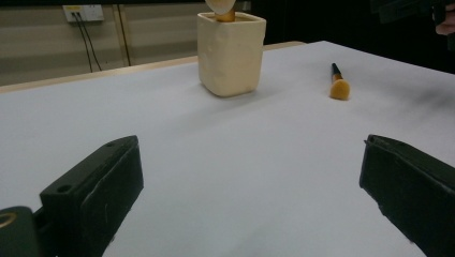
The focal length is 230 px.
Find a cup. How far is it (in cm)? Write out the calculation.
Pixel: (230, 40)
Edges: (231, 21), (231, 95)
Apparent size = 95 - 21 = 74 px
Actual size ≈ 10.4 cm
Distance from the camera = focal length * actual size / apparent size = 230 * 10.4 / 74 = 32.3 cm
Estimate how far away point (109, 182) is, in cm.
6.9
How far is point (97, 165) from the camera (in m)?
0.068
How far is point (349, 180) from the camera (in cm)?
22.5
